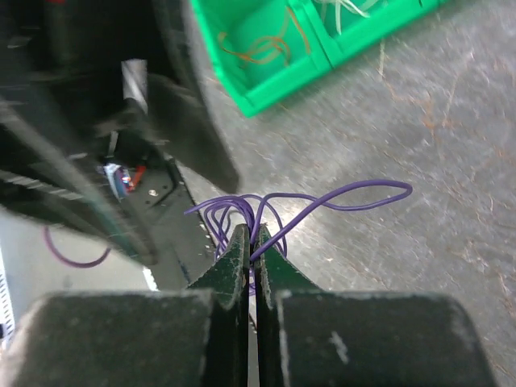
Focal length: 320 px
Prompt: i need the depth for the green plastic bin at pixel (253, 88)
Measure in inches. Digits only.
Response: 17.2

